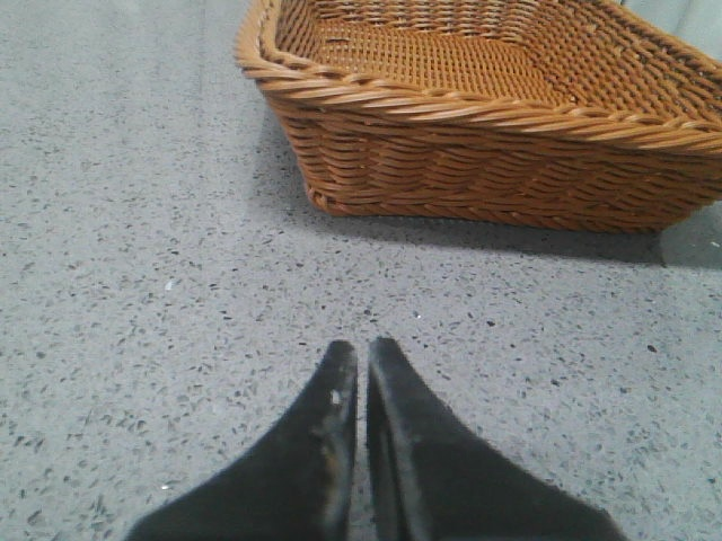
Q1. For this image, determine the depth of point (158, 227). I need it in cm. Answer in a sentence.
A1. In this image, the depth of point (158, 227) is roughly 22.0 cm.

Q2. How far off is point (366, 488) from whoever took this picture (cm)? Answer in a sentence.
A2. Relative to the camera, point (366, 488) sits at a depth of 14.5 cm.

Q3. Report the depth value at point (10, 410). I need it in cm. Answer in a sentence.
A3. The depth of point (10, 410) is 14.7 cm.

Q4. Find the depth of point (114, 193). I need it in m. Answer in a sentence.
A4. The z-distance from the camera to point (114, 193) is 0.234 m.

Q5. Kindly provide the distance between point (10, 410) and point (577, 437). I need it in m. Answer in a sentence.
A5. The distance from point (10, 410) to point (577, 437) is 0.158 m.

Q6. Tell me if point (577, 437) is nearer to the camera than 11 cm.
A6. Nope.

